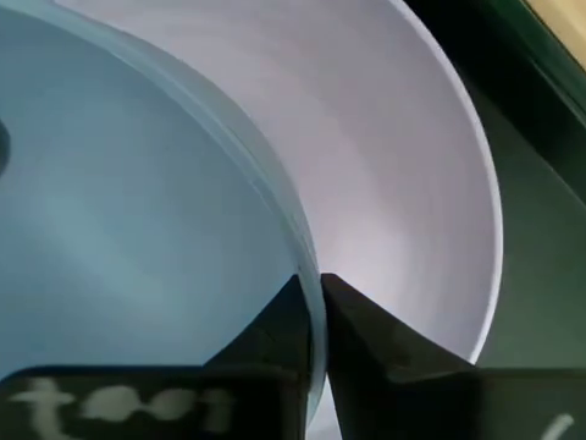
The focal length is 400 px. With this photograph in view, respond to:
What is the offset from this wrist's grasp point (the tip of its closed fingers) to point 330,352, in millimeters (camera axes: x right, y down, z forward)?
(1, 10, -21)

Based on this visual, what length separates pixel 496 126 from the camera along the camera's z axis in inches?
6.04

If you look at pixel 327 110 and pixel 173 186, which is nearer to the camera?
pixel 173 186

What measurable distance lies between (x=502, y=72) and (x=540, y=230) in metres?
0.066

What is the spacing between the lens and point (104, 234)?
13.2cm

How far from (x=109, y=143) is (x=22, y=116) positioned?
0.082ft

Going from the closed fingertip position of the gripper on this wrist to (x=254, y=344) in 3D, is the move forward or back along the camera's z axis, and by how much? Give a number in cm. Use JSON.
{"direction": "back", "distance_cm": 4.3}

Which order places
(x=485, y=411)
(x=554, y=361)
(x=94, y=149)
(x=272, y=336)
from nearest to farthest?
1. (x=485, y=411)
2. (x=272, y=336)
3. (x=94, y=149)
4. (x=554, y=361)

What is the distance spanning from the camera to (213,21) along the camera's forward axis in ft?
0.512

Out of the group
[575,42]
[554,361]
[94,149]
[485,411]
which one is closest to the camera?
[485,411]

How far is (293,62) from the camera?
0.155 meters

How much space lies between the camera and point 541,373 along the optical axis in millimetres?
37

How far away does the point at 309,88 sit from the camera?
156mm

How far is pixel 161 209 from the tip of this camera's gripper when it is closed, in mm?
58

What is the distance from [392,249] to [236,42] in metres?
0.105

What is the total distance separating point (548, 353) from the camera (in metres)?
0.181

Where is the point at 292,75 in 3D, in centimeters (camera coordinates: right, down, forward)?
(0.0, -5.7, 15.7)

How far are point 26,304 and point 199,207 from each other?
0.227ft

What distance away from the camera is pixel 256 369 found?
0.037 metres

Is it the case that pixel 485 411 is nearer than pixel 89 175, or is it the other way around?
pixel 485 411

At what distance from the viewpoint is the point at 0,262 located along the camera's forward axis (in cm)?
12.8

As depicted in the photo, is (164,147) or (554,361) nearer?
(164,147)

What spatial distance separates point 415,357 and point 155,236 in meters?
0.096

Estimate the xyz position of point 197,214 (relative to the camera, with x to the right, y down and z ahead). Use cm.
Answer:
(-3.1, -0.2, 12.7)

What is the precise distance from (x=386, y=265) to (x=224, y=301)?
0.237 feet

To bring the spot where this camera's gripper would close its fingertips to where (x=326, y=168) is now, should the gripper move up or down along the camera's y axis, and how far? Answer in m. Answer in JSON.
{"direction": "up", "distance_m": 0.042}

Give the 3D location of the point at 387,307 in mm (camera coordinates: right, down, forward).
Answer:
(39, 36, 165)
